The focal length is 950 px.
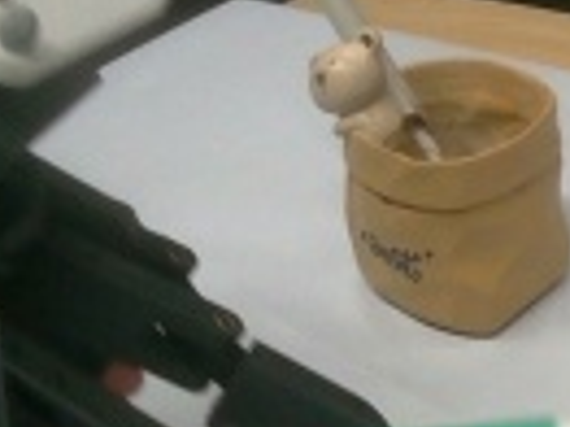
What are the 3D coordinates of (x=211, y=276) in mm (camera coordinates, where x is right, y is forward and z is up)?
(-31, 415, -28)

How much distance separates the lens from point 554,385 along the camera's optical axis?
31.1 cm

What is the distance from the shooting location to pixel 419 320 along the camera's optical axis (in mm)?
351

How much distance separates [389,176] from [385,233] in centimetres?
2.7

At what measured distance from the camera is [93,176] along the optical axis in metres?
0.521

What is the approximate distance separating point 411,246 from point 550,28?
1.039 ft

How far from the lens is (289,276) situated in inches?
15.79

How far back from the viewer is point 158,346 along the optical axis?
0.219 m

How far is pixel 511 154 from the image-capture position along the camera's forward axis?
11.87 inches

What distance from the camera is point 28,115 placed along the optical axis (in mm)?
168

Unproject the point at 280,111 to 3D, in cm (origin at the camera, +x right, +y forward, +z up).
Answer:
(-0.1, 53.5, 5.6)

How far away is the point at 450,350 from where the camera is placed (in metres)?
0.337

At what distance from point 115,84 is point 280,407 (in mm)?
438

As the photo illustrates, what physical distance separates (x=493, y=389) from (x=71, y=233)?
0.165m

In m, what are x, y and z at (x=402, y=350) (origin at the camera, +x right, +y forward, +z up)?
(0.044, 0.344, -0.051)

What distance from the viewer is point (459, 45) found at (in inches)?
21.87
